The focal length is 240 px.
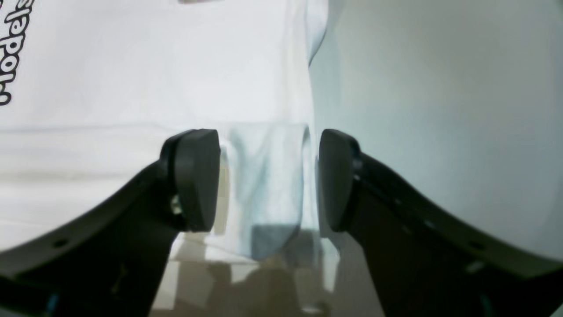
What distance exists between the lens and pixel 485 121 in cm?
15.8

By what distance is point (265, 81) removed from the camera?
15.9 cm

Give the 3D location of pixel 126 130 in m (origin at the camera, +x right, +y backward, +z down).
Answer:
(-0.103, -0.160, -0.018)

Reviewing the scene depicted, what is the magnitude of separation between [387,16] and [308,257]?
0.573ft

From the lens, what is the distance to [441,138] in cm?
16.0

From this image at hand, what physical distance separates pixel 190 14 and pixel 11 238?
0.190 meters

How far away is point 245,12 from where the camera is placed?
0.552 ft

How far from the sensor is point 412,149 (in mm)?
160

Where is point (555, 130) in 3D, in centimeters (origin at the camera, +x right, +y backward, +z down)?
(17.5, -15.1, -1.8)

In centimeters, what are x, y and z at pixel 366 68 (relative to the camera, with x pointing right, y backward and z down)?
(6.0, -16.9, -6.3)

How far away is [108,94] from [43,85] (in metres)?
0.047

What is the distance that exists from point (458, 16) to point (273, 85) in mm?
143

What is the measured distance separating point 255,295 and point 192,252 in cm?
4.7

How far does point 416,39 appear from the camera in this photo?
0.170m

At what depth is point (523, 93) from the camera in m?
0.158

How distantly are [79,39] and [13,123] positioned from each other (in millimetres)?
73

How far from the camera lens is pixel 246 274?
15.0 centimetres

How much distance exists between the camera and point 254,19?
168 millimetres
